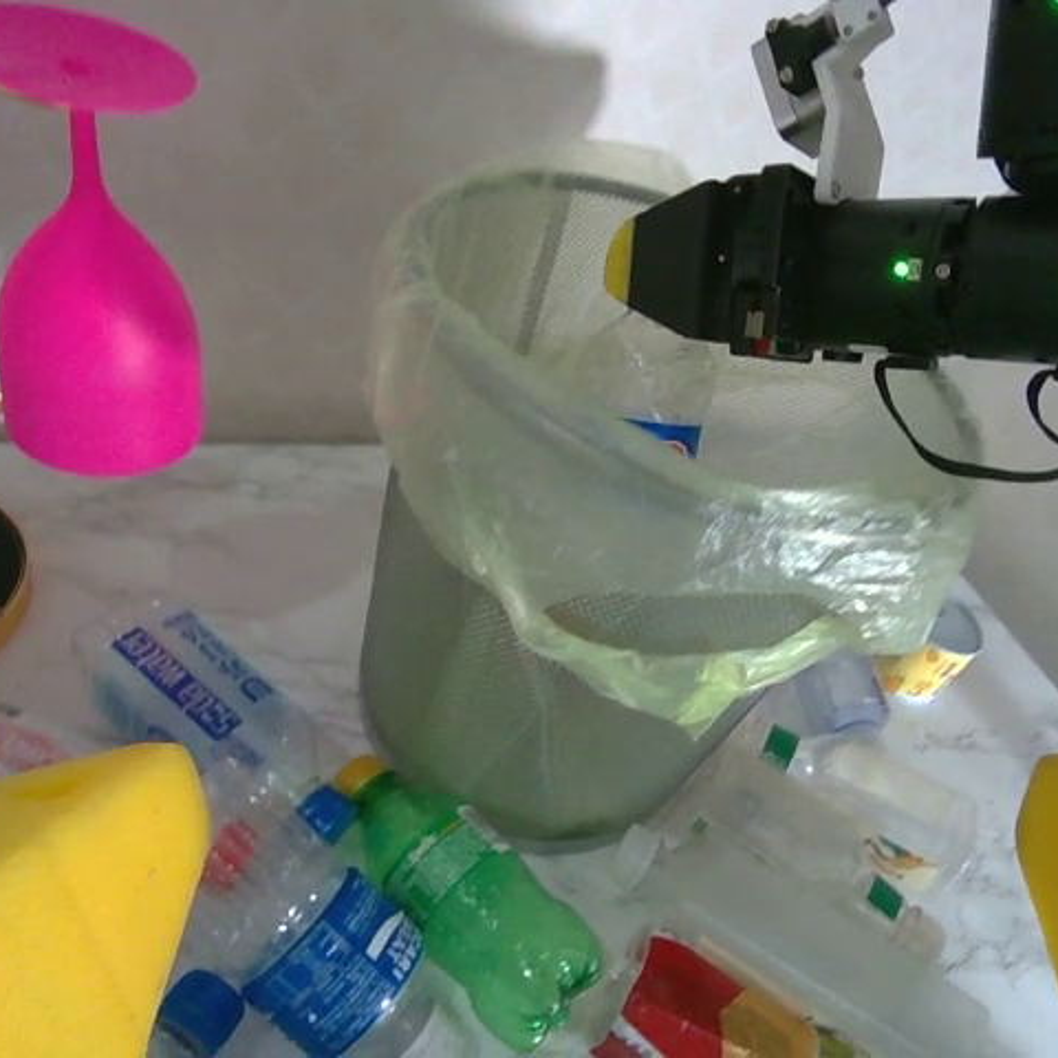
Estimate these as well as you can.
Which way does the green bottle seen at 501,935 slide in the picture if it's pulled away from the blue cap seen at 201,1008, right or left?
right

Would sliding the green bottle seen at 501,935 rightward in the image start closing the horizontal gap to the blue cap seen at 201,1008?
no

